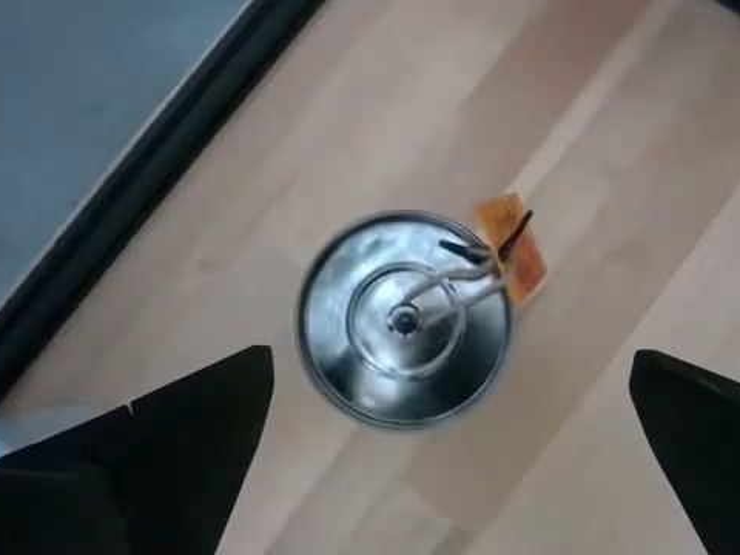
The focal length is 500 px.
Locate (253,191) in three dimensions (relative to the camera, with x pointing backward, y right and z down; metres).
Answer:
(-0.273, -0.062, -0.046)

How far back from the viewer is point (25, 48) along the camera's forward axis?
49.88 inches

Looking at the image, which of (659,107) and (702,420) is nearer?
(702,420)

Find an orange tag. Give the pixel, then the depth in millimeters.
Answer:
(528, 269), 173 millimeters

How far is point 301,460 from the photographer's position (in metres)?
0.25

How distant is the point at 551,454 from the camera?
0.24 meters

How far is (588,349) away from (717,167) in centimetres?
11.6

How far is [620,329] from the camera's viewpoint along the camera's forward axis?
9.49 inches

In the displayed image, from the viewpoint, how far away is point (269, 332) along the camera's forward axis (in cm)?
26.4

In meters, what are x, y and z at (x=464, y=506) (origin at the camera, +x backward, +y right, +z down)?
(-0.241, 0.047, 0.113)

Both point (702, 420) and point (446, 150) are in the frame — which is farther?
point (446, 150)

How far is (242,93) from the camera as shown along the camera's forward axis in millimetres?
277

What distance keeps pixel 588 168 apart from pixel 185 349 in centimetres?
23.0

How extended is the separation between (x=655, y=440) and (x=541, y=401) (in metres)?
0.15

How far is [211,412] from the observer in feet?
0.27

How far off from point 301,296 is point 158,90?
1.22 metres

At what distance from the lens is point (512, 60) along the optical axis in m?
0.26

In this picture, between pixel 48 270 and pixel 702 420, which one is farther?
pixel 48 270
